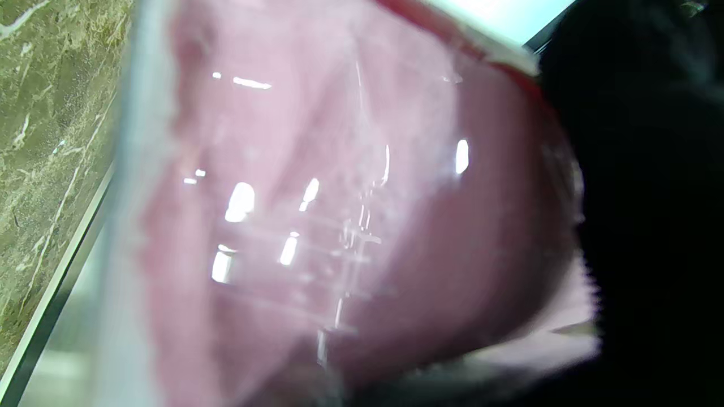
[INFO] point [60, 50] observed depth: 11.0 inches.
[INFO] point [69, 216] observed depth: 15.6 inches.
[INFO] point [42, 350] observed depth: 17.1 inches.
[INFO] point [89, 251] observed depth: 19.6 inches.
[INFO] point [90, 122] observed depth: 14.6 inches.
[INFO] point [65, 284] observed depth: 17.6 inches.
